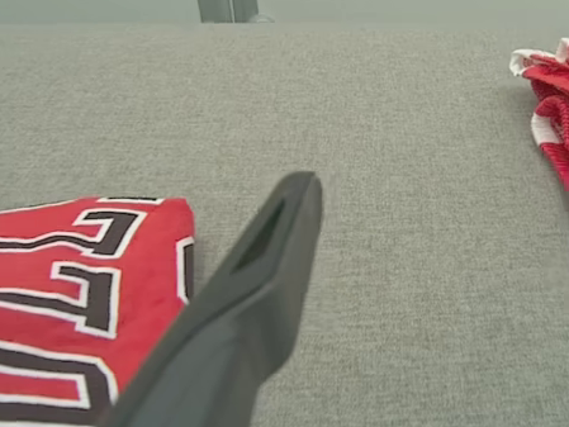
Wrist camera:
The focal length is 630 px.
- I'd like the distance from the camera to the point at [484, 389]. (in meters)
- Approx. 0.214 m
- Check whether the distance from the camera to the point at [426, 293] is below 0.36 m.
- Yes
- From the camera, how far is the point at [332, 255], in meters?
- Approx. 0.264 m
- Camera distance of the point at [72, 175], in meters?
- Approx. 0.317 m
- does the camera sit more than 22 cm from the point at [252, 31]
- Yes
